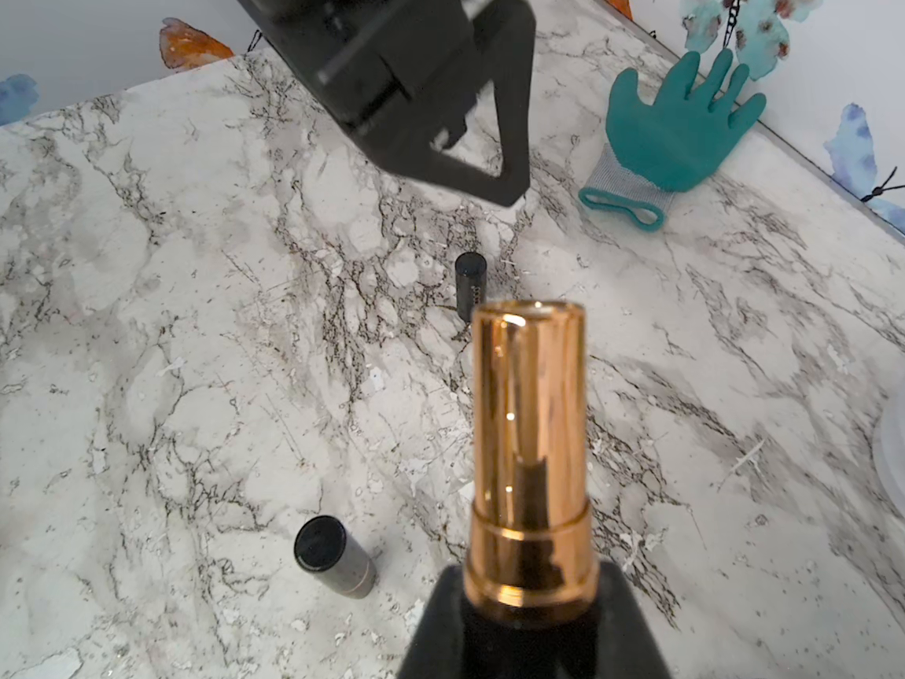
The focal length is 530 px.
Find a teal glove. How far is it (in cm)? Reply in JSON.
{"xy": [672, 138], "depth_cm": 44.4}
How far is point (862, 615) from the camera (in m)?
0.270
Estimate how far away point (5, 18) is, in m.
0.433
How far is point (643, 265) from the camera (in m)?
0.386
